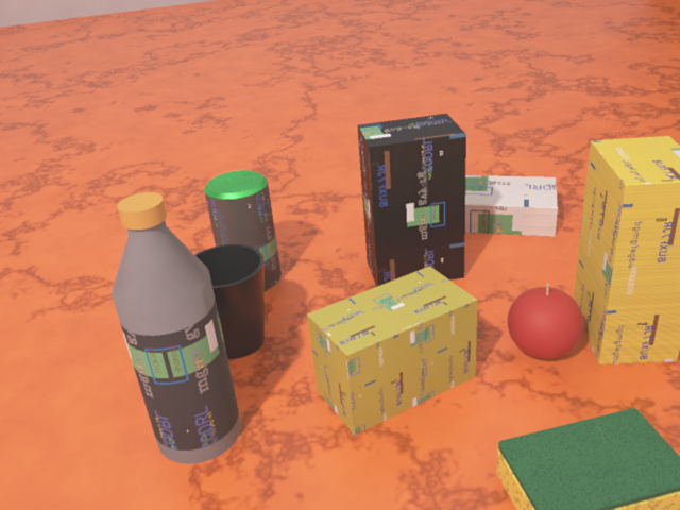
* **camera range to the box @ (413,196):** 66.2 centimeters.
* **the bottle @ (174,337)-to-can @ (244,217) depth gap:** 21.2 centimeters.
* **depth of point (236,234):** 68.5 centimeters.
* **range the can @ (244,217) to the box @ (413,196):** 17.1 centimeters.
* **nearest pick (point (537,309), point (201,103)):** Point (537,309).
* **est. distance point (443,349) to the bottle @ (174,337):** 21.7 centimeters.
